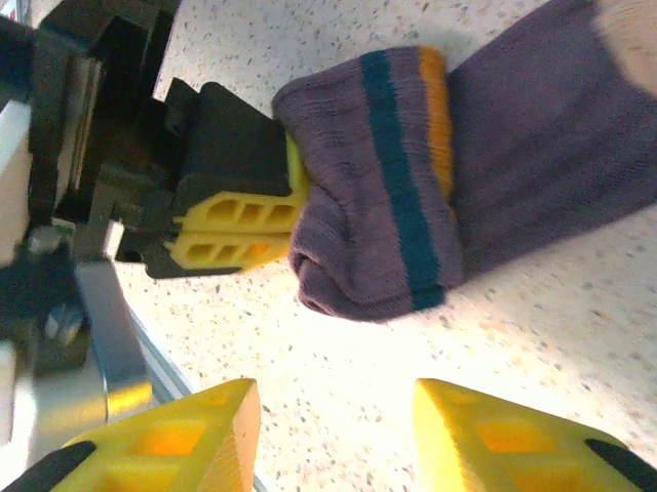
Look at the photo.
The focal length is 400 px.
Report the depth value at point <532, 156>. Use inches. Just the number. 5.7
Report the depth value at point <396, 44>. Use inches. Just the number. 6.9
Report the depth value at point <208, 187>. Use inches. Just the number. 4.8
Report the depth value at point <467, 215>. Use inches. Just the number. 6.1
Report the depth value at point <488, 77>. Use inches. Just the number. 6.0
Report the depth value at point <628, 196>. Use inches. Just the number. 5.0
